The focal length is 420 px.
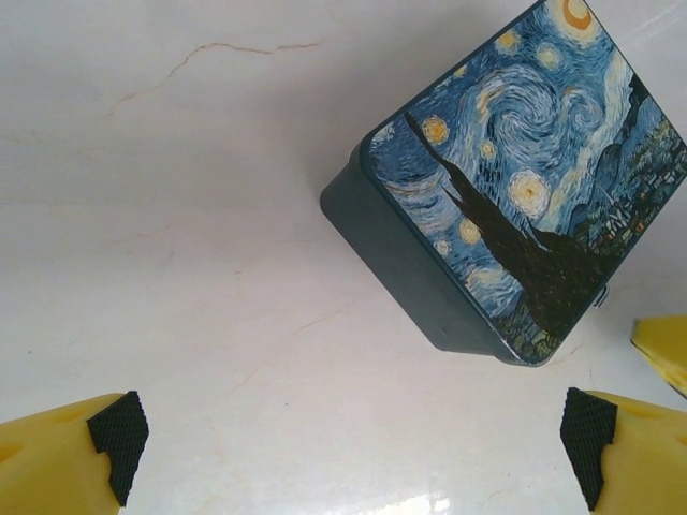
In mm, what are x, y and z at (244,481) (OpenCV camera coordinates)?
(-50, 113, 210)

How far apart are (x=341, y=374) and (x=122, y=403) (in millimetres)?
158

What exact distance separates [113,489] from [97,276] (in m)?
0.146

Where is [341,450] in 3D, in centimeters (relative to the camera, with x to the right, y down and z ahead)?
(-0.1, 10.5, 22.8)

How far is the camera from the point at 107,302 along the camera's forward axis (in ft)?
0.667

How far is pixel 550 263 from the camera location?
0.197 meters

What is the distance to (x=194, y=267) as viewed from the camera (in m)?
0.218

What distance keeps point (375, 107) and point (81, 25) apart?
16.6cm

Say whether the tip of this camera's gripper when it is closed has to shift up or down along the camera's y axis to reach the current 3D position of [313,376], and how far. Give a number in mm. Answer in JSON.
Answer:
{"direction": "down", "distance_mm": 30}

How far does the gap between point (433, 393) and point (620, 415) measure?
0.182 meters

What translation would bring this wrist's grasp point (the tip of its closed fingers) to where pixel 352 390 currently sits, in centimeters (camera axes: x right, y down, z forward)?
(0.3, 3.9, 14.1)

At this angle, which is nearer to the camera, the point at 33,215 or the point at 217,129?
the point at 33,215

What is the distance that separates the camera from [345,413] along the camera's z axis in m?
0.232

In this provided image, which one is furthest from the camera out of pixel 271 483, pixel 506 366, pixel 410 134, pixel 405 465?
pixel 506 366

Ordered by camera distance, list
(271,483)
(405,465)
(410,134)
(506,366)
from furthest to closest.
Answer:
(506,366) > (405,465) > (271,483) > (410,134)

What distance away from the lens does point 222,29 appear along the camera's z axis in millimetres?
242

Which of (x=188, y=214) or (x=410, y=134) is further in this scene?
(x=188, y=214)

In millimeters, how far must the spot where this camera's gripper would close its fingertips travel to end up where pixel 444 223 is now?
110

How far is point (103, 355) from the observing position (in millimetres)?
199

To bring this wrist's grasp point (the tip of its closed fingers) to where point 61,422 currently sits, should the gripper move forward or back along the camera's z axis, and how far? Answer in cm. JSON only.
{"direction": "back", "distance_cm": 1.7}

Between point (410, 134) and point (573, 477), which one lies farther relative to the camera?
point (573, 477)

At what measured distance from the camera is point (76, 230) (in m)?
0.203

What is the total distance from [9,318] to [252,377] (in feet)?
0.375

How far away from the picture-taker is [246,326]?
0.222m

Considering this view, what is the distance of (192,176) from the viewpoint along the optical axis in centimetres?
22.5

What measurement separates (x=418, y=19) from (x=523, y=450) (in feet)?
0.958

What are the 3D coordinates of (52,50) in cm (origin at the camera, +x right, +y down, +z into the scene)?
(-14.8, -10.5, 21.2)
